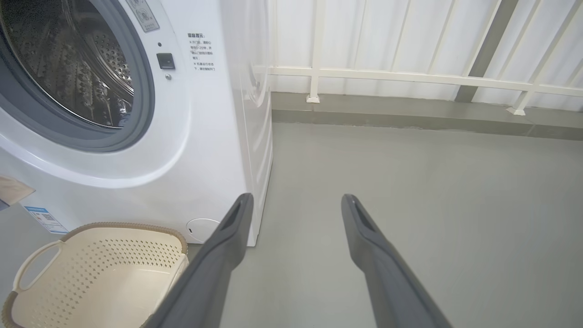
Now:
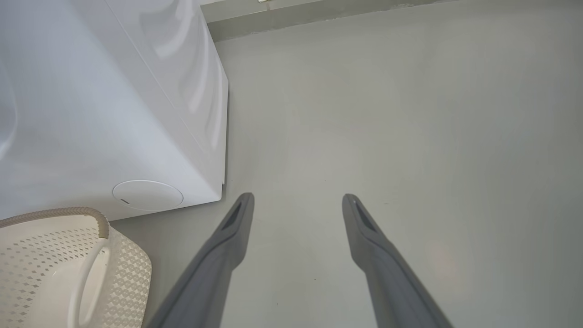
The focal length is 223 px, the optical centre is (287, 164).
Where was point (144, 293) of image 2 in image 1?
hidden
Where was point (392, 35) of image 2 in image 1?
[402, 150]
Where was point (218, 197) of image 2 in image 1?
[254, 244]
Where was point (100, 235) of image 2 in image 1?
[182, 251]
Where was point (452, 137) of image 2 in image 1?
[434, 241]
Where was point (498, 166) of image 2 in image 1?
[465, 272]
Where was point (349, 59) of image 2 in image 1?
[366, 161]
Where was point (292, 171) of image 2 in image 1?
[309, 238]
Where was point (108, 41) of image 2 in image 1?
[242, 148]
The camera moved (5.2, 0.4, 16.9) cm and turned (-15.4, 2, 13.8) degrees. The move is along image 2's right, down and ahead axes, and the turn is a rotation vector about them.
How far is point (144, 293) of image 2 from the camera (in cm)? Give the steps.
Same point in image 1: hidden, so can't triangulate
Depth ≈ 32.2 cm
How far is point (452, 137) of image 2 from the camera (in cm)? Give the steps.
Same point in image 1: (434, 241)
Lens distortion: small
With the camera's turn undone = (434, 241) rotated by (15.4, -2, -13.8) degrees = (425, 144)
Shift in x = 425 - 452 = -27 px
Pixels from centre = 425 - 287 = 138 px
Depth = (focal length · move right - pixels from centre · move ahead) / shift = (223 · 5.2 - 138 · 16.9) / (-27) = (1159.6 - 2332.2) / (-27) = -1172.6 / (-27) = 43.4 cm
